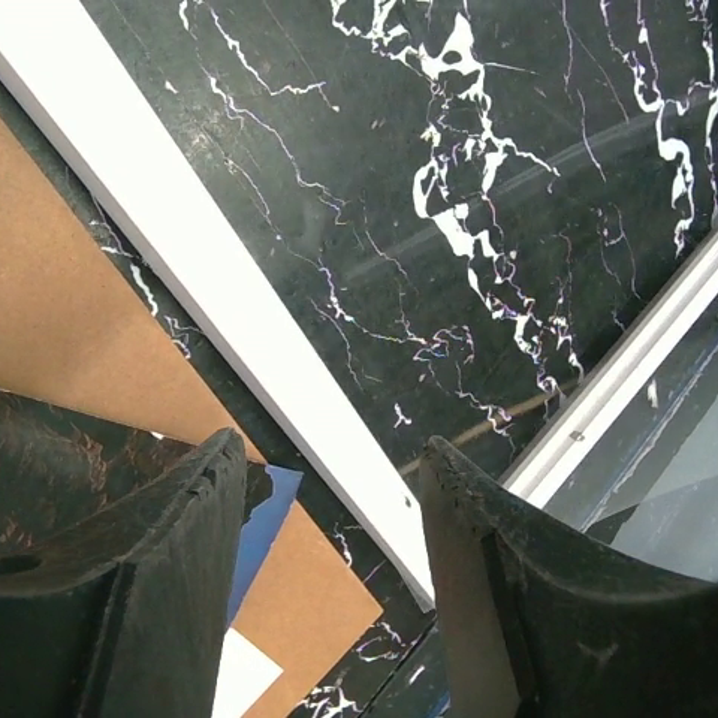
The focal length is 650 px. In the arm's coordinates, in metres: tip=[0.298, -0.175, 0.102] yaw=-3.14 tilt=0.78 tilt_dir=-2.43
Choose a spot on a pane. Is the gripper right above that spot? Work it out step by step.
Pane: at (468, 163)
Going straight down, the gripper lands at: (179, 340)
Gap right in the picture ≈ 0.131 m
Gap up in the picture ≈ 0.048 m
Picture right, in the arm's axes = (cos(yaw), sin(yaw)) = (cos(-3.14), sin(-3.14)) = (-1.000, -0.002)
Picture up, in the arm's axes = (-sin(yaw), cos(yaw)) = (0.002, -1.000)
Move = gap right * picture right + gap up * picture up = 0.131 * (-1.000, -0.002) + 0.048 * (0.002, -1.000) = (-0.131, -0.048) m
New position = tip + move = (0.298, -0.175) + (-0.131, -0.048) = (0.167, -0.223) m
Distance to move = sqrt((-0.131)^2 + (-0.048)^2) = 0.140 m
Lined up (within 0.02 m)? 0.140 >= 0.02, so no
